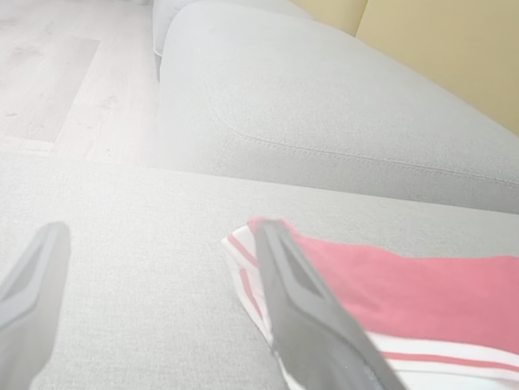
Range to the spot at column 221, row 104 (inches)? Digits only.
25.8
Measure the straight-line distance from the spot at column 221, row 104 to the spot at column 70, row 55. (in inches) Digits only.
56.2
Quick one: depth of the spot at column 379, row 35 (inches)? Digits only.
58.1
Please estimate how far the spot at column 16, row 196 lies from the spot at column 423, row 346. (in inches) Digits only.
9.1
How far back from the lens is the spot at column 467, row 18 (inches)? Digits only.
44.0
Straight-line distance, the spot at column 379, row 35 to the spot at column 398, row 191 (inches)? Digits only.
38.6
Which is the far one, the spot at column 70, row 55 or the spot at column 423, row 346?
spot at column 70, row 55
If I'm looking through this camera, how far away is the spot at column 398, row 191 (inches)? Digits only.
24.9
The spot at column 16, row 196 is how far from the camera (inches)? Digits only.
10.5
